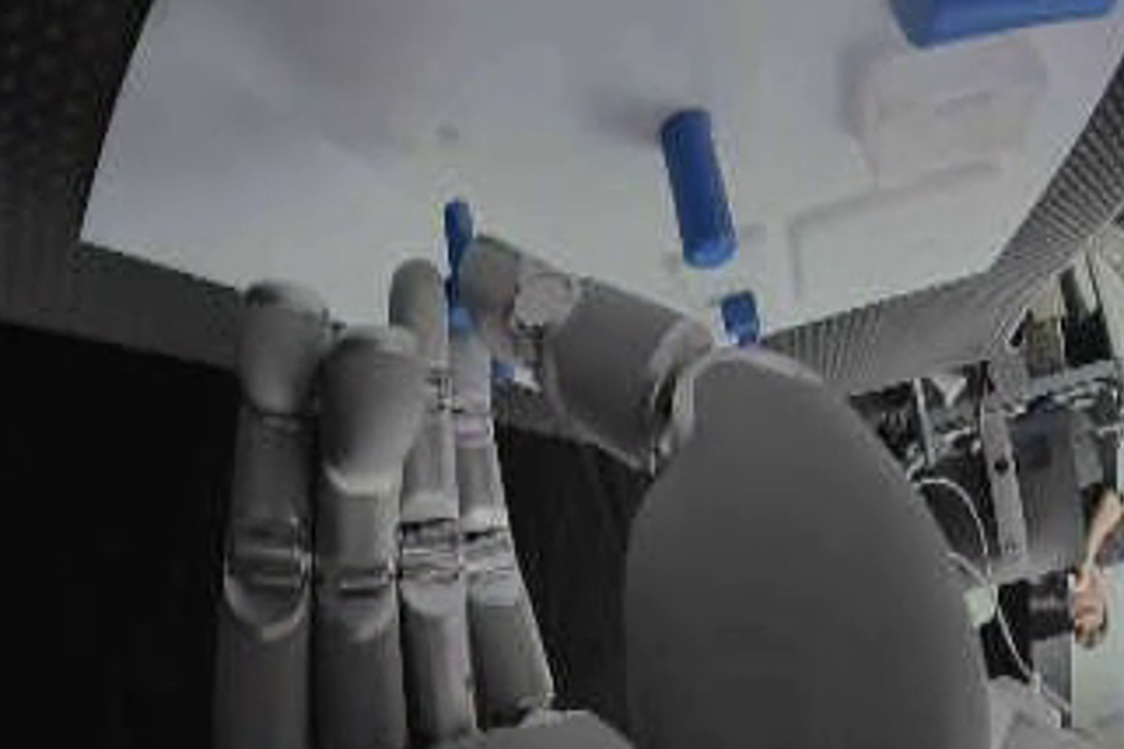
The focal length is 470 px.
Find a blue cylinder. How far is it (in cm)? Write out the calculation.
Location: (691, 152)
Opposite edges: (684, 114), (714, 265)
Span in pixels = √((714 - 684)² + (265 - 114)²) = 154 px
True span ≈ 4.1 cm
Distance from the camera = focal length × true span / span in pixels = 470 × 4.1 / 154 = 12.5 cm
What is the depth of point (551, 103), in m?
0.131
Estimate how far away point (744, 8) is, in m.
0.103
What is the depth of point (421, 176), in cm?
15.2
